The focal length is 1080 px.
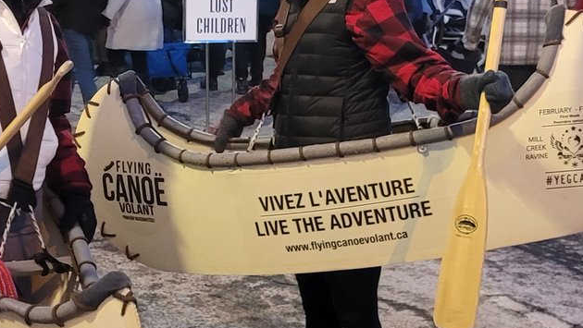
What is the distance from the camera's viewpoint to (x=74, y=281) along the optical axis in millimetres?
3030

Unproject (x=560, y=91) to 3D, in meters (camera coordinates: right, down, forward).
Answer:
(0.88, -0.24, 3.52)

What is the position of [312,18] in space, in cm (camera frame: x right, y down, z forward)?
(6, -44, 331)

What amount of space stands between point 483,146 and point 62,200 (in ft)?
4.17

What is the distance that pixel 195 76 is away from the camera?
1389 cm

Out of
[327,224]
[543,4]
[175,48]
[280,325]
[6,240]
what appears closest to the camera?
[6,240]

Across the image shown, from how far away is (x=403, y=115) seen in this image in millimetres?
10738

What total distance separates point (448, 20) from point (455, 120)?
10.2 meters

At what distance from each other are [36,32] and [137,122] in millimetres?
1001

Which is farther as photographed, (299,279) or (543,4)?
(543,4)

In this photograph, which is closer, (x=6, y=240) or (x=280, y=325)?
(x=6, y=240)

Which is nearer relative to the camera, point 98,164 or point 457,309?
point 457,309

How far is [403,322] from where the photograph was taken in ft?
16.5

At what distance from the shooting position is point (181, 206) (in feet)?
12.5

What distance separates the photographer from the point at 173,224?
151 inches

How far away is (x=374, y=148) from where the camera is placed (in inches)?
135

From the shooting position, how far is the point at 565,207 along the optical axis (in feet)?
11.7

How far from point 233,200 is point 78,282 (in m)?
0.82

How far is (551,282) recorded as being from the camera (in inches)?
226

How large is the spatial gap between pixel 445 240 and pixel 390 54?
67cm

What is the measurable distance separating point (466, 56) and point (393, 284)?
24.3 feet

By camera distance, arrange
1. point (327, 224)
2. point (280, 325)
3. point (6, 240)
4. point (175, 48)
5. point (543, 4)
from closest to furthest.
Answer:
point (6, 240) < point (327, 224) < point (280, 325) < point (543, 4) < point (175, 48)

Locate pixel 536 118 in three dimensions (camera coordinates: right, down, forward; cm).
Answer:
(80, -15, 351)
